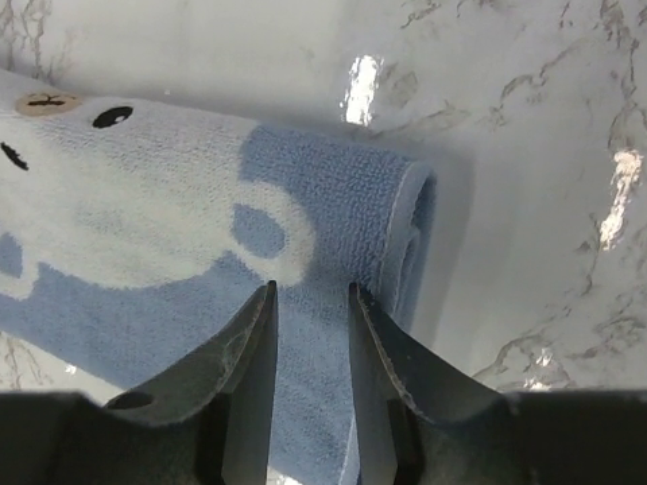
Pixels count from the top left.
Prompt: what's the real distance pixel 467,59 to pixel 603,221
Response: Around 5.9 centimeters

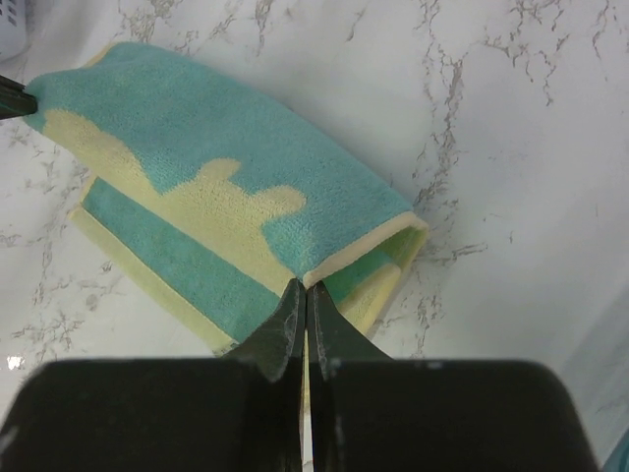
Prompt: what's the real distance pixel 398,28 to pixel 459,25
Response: Around 3.6 centimeters

